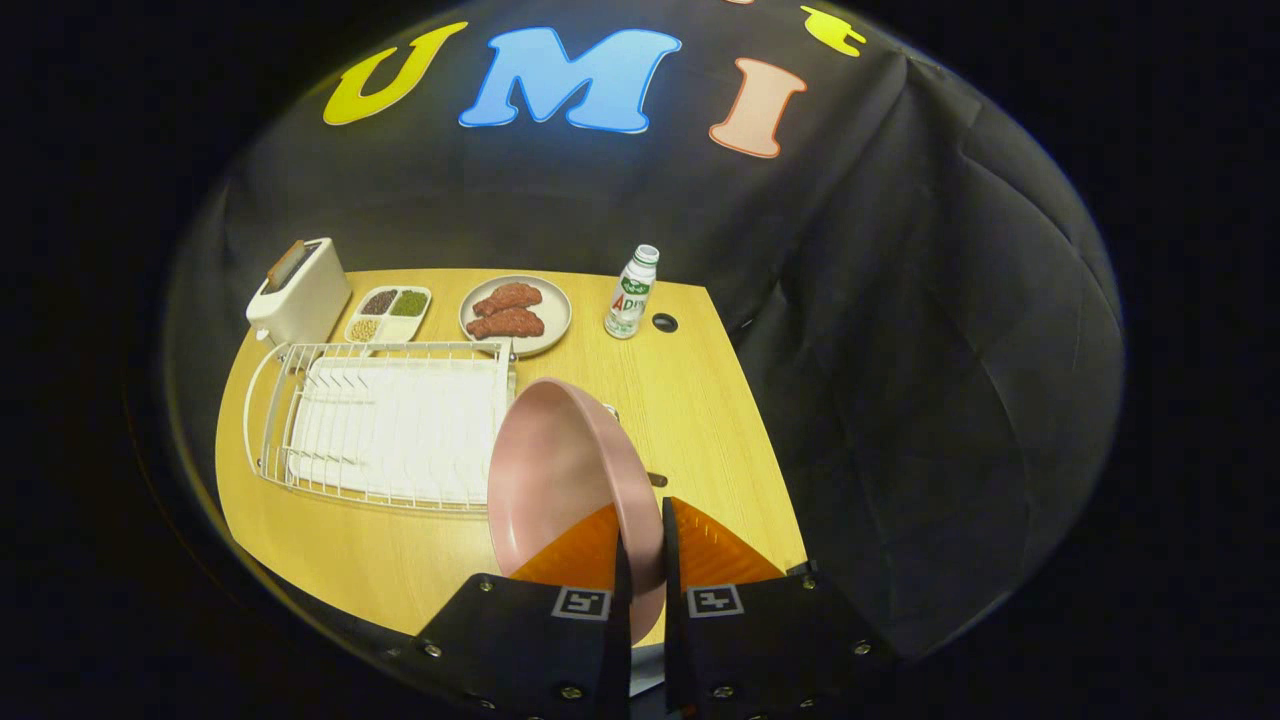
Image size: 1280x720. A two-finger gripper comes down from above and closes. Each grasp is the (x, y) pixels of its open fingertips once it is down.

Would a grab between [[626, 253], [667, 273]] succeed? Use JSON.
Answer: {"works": true}

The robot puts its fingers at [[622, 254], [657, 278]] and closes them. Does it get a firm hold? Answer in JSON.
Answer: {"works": true}

